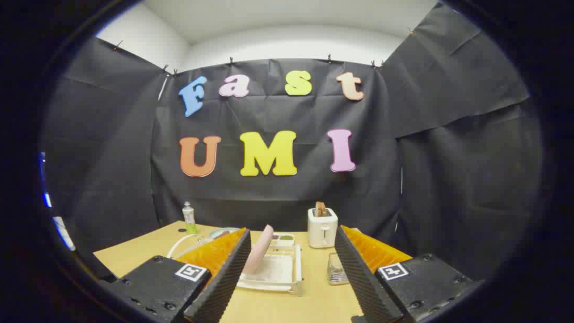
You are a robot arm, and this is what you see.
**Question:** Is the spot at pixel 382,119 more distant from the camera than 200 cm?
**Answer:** No.

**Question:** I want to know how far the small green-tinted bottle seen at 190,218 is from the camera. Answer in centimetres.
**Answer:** 68.4

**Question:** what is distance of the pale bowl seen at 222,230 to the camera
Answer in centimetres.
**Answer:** 80.5

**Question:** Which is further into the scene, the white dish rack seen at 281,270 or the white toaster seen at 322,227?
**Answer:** white toaster

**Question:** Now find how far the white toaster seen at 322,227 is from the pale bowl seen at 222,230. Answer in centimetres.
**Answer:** 53.9

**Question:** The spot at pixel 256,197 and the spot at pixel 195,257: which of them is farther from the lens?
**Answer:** spot at pixel 256,197

